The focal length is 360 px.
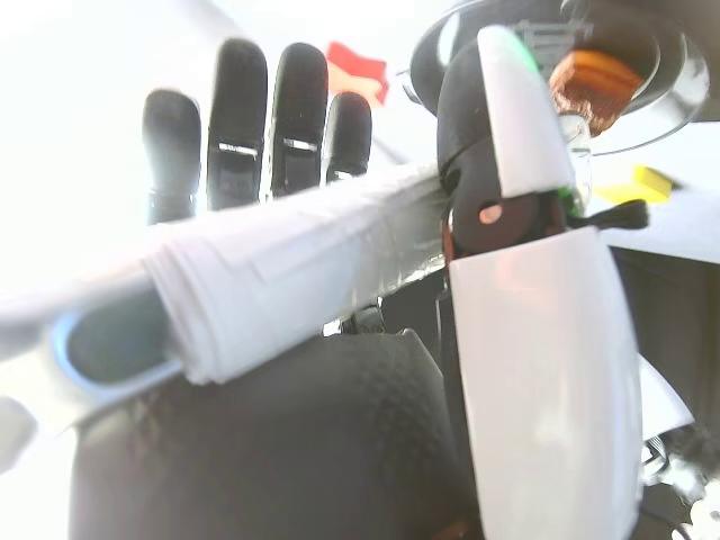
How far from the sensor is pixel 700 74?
0.144 metres

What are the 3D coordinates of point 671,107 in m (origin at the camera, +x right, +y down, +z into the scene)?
(0.154, -0.091, 0.168)

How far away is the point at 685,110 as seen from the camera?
16.5cm

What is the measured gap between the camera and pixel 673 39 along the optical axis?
13.4 cm

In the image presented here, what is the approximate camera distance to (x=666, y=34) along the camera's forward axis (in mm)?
132

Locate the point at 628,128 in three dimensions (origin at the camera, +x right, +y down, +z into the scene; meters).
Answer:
(0.151, -0.091, 0.194)

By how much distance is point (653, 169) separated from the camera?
264 millimetres

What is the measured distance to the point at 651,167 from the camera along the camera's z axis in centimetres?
26.1

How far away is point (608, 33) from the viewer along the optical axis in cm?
14.2

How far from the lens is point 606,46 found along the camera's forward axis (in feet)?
0.492

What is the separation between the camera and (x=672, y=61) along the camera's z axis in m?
0.144

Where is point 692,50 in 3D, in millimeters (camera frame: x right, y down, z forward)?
(135, -98, 135)
